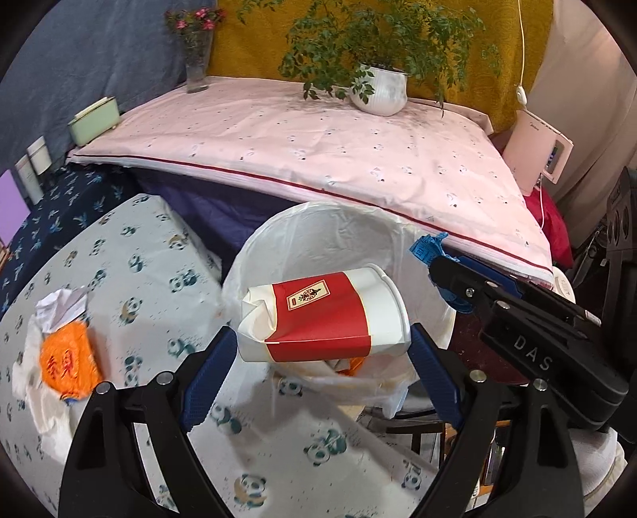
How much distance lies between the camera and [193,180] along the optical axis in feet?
1.91

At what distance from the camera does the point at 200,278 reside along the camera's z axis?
0.843ft

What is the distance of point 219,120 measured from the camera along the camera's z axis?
48.6 centimetres

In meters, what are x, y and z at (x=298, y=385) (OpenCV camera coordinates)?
(-0.018, 0.112, 0.194)

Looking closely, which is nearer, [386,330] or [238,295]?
[386,330]

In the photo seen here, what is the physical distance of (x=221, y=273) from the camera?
0.71 m

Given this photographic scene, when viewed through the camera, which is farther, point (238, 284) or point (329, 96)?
point (329, 96)

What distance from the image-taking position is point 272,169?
0.34m

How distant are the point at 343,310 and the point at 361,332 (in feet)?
0.05

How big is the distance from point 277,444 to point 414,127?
689 mm

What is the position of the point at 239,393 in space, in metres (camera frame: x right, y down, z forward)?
(-0.070, 0.118, 0.183)

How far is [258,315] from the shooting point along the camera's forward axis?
12.0cm

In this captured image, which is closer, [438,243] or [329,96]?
[438,243]

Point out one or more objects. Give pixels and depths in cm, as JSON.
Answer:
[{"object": "crushed paper cup", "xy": [319, 315], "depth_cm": 11.7}, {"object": "lined bin", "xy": [287, 239], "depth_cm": 33.3}]

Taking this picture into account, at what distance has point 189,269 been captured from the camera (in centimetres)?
26.3

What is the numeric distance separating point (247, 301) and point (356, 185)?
246 millimetres

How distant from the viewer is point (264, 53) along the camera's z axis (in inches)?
28.28

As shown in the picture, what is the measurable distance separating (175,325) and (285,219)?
18.6cm
